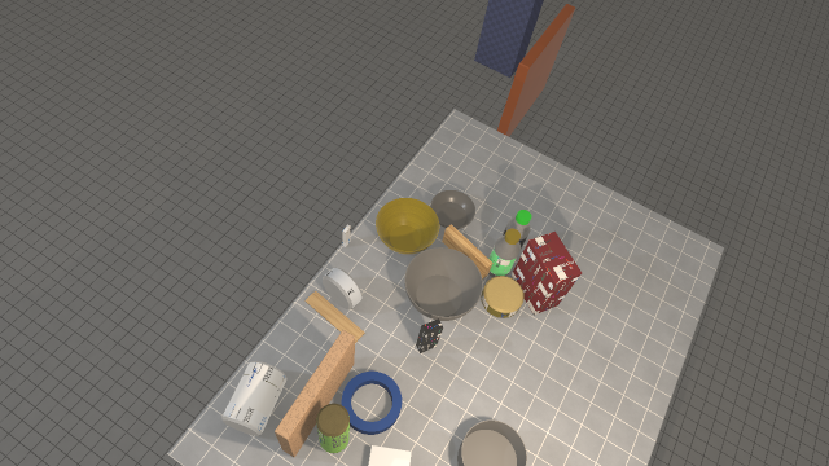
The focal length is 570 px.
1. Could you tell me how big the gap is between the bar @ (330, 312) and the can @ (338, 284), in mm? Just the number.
8
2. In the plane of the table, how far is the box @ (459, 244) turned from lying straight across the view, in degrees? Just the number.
47
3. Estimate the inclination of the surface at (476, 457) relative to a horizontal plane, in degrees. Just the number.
0
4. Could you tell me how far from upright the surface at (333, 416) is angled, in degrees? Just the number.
90
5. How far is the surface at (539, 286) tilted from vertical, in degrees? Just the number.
0
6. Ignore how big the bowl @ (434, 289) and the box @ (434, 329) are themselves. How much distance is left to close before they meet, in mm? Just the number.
16
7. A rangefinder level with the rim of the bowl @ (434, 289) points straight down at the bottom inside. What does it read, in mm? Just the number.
66
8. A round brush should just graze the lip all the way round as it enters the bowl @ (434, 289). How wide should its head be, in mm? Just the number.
153
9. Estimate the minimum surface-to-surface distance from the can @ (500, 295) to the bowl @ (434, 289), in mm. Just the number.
18
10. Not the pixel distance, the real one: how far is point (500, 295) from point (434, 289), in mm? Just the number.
138
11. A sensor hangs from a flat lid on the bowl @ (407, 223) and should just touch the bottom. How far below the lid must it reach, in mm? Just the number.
58
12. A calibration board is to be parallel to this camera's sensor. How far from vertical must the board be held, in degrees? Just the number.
57
